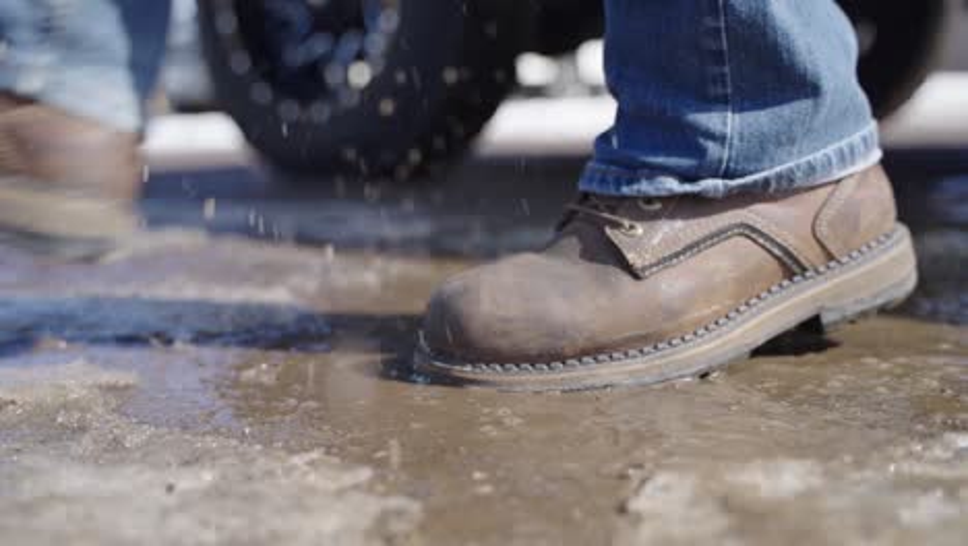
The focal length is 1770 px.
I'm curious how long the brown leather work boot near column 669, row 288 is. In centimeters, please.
Best guess, 29.4 cm.

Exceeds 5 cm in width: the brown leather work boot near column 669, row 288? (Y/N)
Y

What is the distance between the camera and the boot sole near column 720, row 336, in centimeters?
About 103.9 cm from the camera.

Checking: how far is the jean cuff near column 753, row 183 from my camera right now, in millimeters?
The depth is 1039 mm.

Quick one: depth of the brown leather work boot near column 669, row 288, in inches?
Around 40.8 in.

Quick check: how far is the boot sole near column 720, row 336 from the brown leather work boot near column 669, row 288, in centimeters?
roughly 4.2 cm

